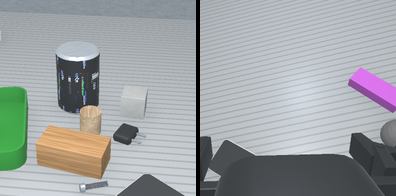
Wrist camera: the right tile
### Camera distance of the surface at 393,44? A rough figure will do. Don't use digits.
Fifty-six centimetres.

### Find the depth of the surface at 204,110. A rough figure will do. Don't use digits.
Forty-eight centimetres.

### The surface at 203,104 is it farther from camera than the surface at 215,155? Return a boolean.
True

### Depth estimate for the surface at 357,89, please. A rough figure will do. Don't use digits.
Forty-nine centimetres.

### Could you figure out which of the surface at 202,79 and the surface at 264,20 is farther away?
The surface at 264,20.

